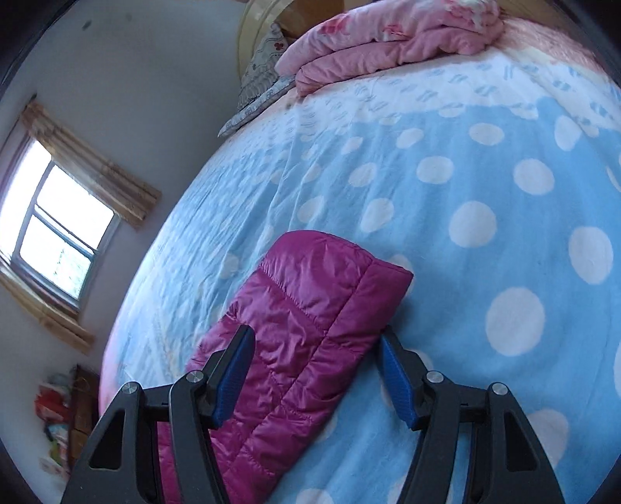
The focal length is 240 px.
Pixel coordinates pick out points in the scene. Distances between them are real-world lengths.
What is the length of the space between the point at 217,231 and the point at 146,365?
30.8 cm

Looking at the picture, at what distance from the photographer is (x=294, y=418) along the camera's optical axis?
0.102 metres

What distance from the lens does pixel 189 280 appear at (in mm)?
373

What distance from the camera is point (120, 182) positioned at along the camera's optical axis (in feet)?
4.250

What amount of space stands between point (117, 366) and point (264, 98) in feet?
3.850

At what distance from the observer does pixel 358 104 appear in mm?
312

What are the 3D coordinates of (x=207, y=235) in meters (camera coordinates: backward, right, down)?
(-0.420, -0.194, -0.055)

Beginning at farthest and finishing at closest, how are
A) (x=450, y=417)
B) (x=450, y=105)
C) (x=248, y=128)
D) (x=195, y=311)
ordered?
(x=248, y=128) > (x=195, y=311) > (x=450, y=105) > (x=450, y=417)

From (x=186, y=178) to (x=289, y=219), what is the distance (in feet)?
6.113

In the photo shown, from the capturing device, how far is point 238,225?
0.340m

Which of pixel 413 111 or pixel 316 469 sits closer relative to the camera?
pixel 316 469

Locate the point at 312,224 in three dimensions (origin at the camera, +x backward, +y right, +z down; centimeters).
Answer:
(-22.6, 0.2, -3.8)

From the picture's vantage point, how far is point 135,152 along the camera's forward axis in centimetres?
137.6

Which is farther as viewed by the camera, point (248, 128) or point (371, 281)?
point (248, 128)

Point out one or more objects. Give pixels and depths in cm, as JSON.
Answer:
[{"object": "sleeve", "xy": [311, 322], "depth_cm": 11.1}]

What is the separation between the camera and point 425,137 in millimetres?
182

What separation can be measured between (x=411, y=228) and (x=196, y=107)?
2.202 metres

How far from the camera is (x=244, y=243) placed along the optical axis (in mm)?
297
